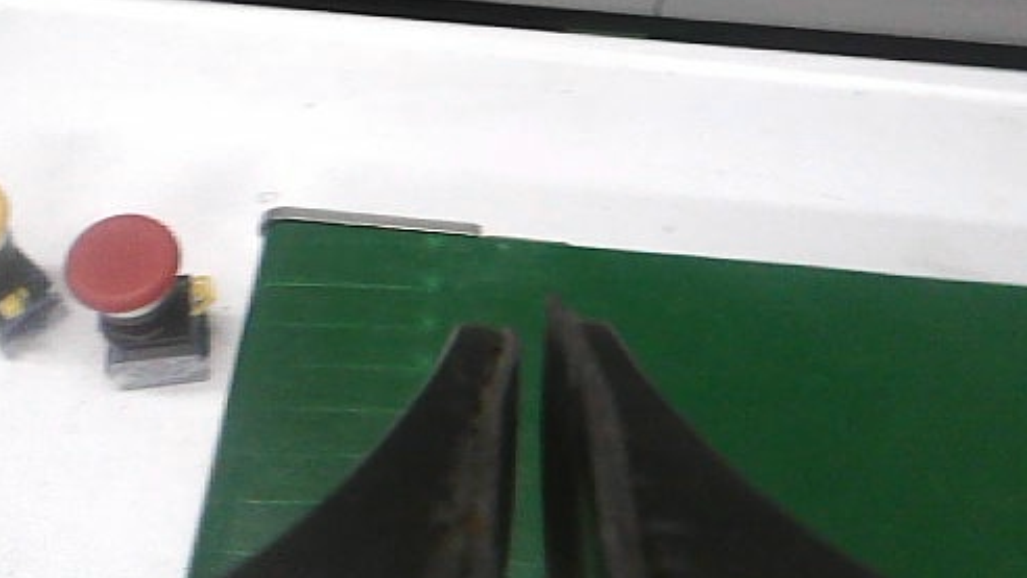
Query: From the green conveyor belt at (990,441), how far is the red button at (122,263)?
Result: ~29.7 cm.
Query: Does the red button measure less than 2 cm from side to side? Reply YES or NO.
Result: NO.
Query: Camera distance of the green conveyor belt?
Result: ~34.2 cm.
